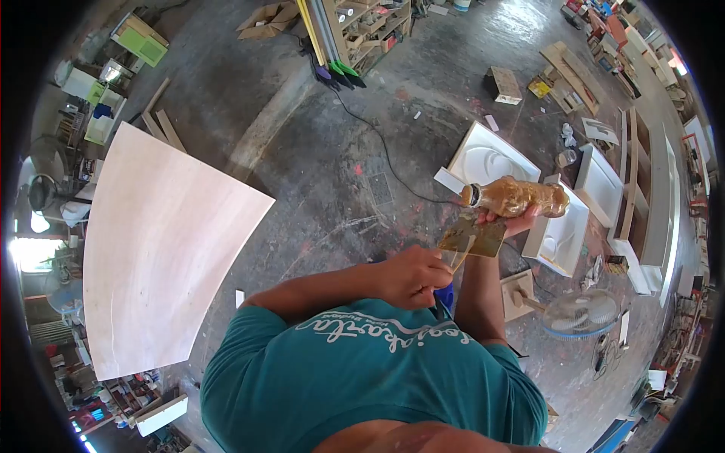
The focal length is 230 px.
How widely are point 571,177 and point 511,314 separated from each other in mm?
1174

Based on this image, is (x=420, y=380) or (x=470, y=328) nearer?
(x=420, y=380)

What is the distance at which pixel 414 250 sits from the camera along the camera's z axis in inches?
13.21

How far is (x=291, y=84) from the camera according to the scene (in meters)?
1.286

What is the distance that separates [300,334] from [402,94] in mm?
1707

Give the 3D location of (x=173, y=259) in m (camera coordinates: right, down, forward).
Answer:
(-1.222, 0.172, 1.056)

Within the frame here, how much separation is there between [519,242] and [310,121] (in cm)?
173.5

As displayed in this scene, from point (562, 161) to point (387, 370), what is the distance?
1.983m

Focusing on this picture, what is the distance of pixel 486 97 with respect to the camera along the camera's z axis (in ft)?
4.793

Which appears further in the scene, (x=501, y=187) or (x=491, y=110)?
(x=491, y=110)

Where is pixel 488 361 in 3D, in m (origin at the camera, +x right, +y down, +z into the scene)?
(0.155, 0.170, 0.239)

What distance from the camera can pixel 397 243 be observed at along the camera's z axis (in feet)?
4.896

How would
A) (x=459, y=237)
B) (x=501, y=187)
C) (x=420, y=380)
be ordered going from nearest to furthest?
(x=420, y=380) < (x=501, y=187) < (x=459, y=237)

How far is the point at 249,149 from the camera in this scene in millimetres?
1396

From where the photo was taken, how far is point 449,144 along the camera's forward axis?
58.94 inches

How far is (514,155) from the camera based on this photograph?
1383 mm

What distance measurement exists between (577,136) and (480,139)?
3.542 feet

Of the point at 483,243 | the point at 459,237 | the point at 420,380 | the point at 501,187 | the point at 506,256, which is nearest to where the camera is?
the point at 420,380

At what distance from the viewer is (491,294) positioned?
37.1cm

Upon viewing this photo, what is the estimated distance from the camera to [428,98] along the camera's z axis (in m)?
1.490

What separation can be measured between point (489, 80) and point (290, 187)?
1.834 metres

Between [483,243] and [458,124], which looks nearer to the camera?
[483,243]

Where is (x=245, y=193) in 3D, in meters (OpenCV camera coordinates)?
(-0.758, -0.230, 1.266)
